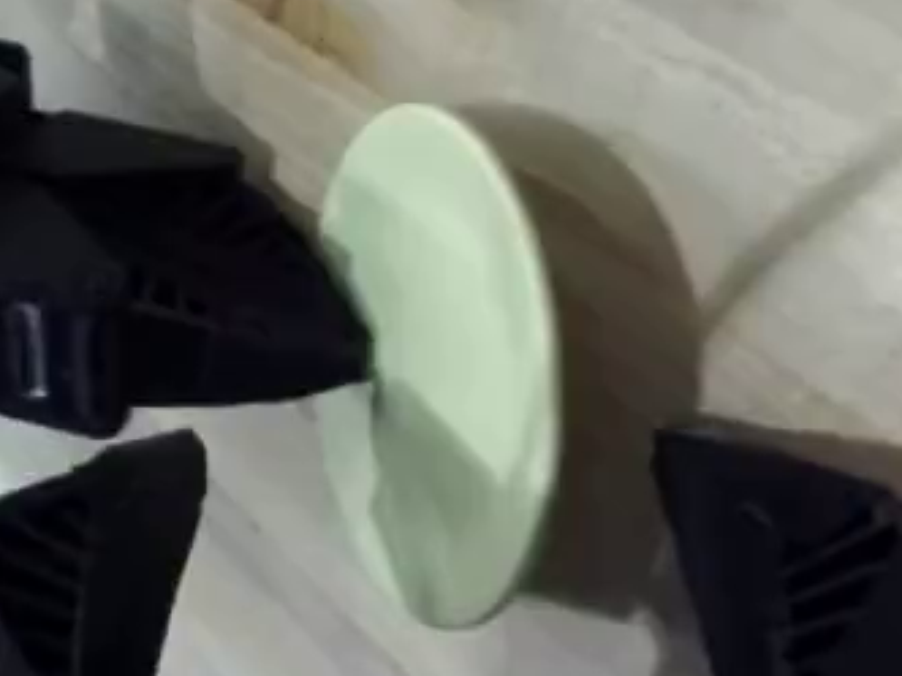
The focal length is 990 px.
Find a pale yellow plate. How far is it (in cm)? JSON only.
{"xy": [438, 435], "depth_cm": 22.0}
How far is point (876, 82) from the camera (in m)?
0.175
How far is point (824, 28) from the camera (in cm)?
17.8
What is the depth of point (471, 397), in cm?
20.7
